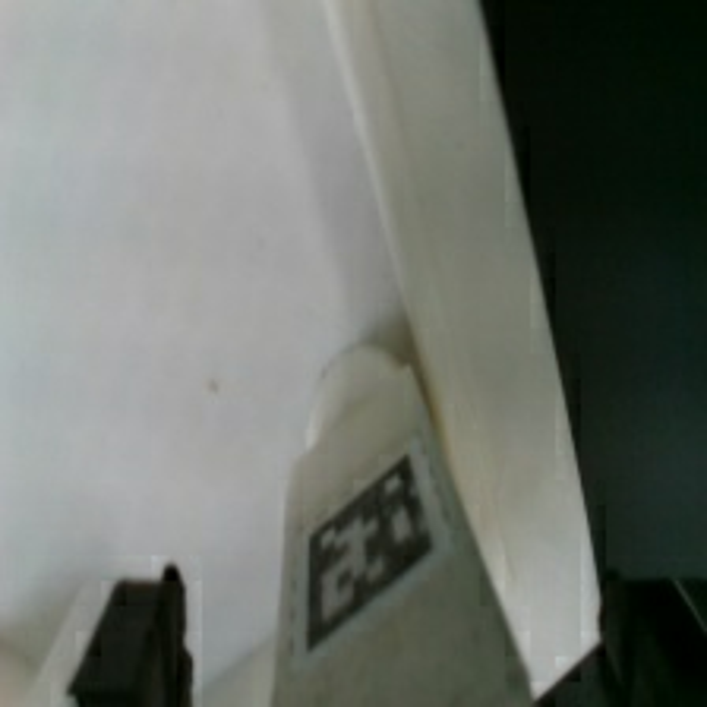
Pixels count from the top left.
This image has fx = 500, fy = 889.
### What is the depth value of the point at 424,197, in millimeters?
Around 110 millimeters.

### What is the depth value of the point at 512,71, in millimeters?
Around 133 millimeters.

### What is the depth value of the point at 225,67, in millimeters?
Around 126 millimeters.

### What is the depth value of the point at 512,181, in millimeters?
Around 111 millimeters.

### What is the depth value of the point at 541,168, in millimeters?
Around 137 millimeters.

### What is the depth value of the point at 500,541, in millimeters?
Around 123 millimeters.

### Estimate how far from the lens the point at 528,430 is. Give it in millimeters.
Depth: 119 millimeters.

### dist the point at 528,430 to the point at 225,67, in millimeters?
Looks like 90 millimeters.

